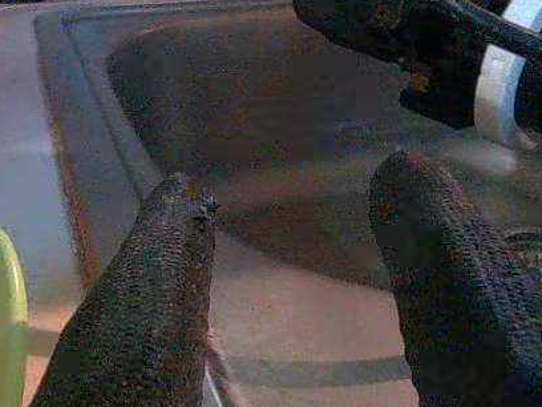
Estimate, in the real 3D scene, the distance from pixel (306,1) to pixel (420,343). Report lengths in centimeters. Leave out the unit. 16.3
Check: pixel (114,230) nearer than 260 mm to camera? Yes.
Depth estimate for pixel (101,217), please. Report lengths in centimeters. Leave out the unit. 17.2
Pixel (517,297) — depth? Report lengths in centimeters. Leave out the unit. 6.6
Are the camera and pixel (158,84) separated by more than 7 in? Yes.
